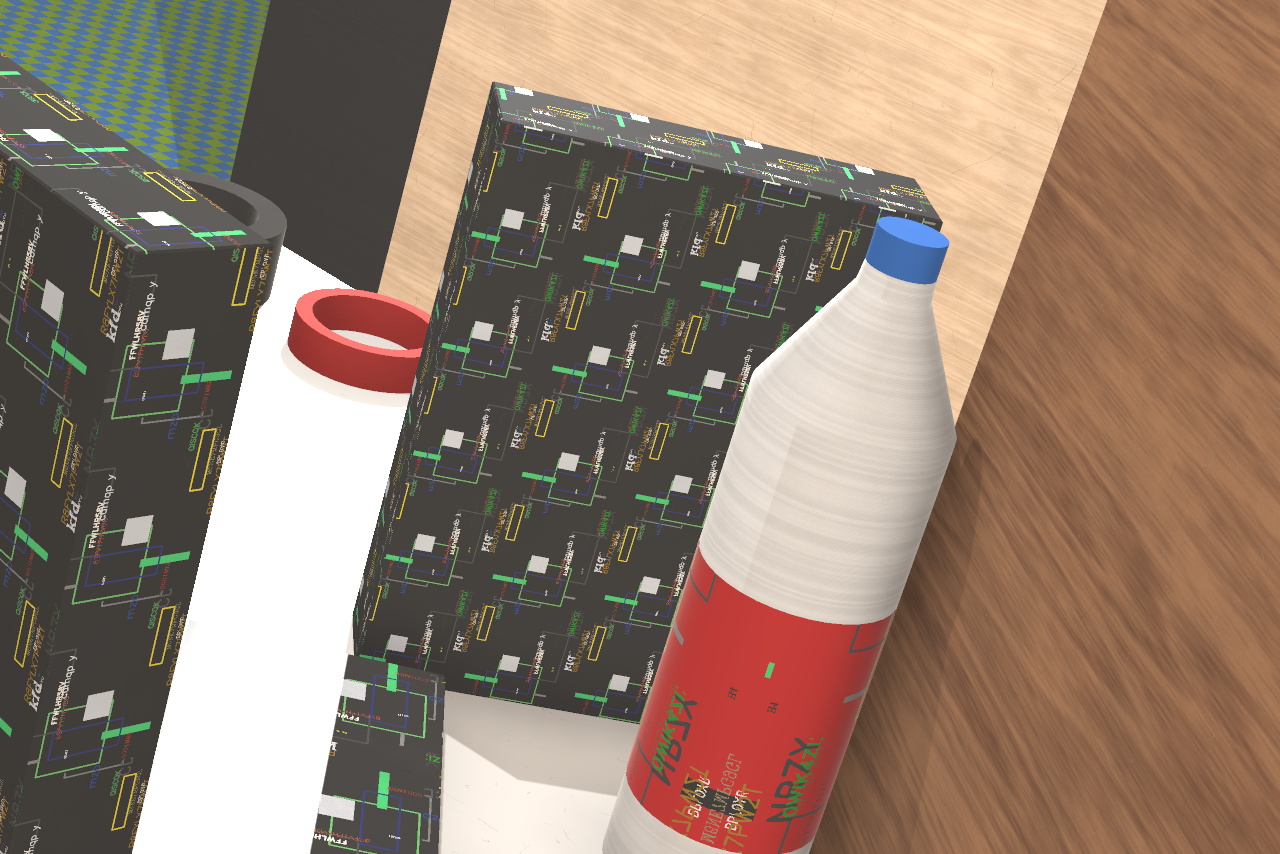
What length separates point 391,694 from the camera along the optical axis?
114.7cm

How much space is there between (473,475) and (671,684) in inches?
6.11

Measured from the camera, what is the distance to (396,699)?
45.05 inches

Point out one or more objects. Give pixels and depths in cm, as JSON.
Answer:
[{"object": "bottle", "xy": [797, 570], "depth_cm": 102.3}, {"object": "box", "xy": [593, 389], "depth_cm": 115.3}]

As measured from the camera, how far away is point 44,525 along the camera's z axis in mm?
845

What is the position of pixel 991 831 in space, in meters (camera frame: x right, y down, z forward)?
(0.132, 0.151, 0.950)

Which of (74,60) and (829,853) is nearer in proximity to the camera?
(829,853)

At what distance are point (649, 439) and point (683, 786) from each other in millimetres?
176

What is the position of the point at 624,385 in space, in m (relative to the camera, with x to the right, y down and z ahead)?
(-0.007, -0.019, 1.154)

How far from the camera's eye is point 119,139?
0.88 metres

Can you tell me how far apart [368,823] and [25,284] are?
31.1 centimetres

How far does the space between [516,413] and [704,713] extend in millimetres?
179

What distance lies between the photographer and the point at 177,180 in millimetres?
862

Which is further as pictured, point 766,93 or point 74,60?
point 74,60

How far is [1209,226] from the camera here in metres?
0.87

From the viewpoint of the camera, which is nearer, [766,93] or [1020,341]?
[1020,341]

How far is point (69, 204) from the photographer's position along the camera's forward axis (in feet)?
2.68

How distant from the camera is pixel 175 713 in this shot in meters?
1.08
